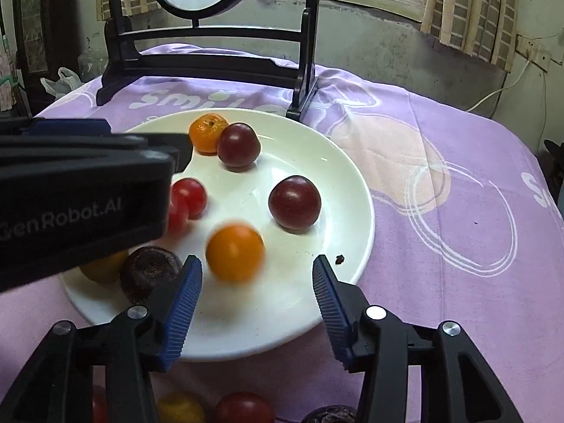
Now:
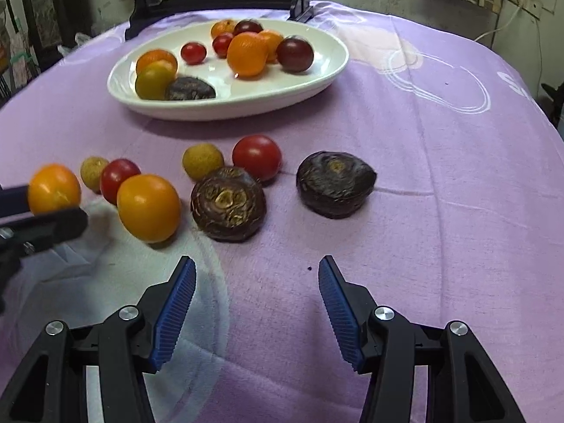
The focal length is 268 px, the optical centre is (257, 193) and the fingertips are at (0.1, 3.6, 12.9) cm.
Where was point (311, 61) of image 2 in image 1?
[318, 215]
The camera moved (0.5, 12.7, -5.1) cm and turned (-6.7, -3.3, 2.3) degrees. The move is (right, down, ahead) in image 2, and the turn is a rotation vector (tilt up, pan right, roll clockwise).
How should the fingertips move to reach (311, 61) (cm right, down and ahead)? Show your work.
Match in image 1: (318, 215)
Lens distortion: too large to triangulate
Depth ≈ 24.1 cm
Right of the camera ≈ 5.4 cm
Down from the camera ≈ -13.2 cm
From the fingertips = (right, down, depth) − fingertips = (5.4, -13.2, 24.1) − (0.1, 3.6, 12.9) = (5.3, -16.8, 11.2) cm
Is that point where the fingertips would close? no
